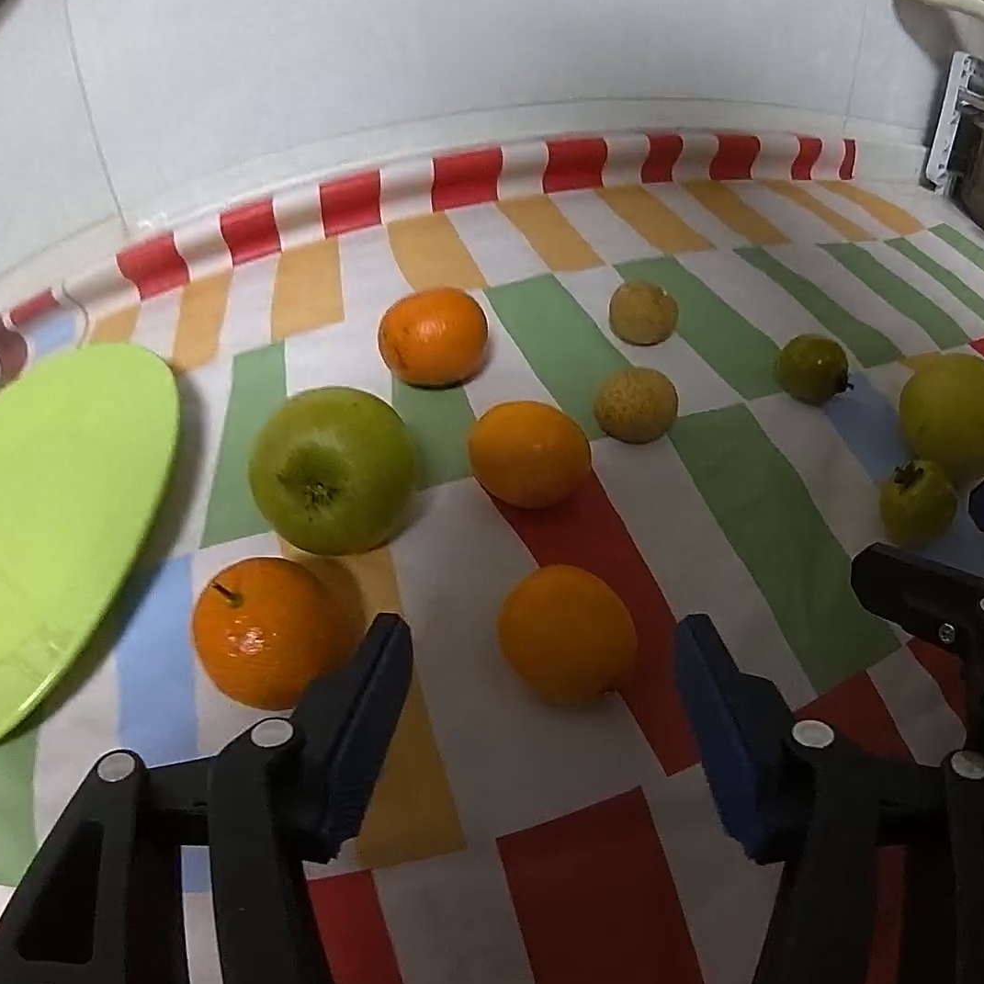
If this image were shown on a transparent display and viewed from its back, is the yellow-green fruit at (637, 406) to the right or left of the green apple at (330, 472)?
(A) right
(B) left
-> (B) left
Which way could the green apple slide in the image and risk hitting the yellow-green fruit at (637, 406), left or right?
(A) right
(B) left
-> (A) right
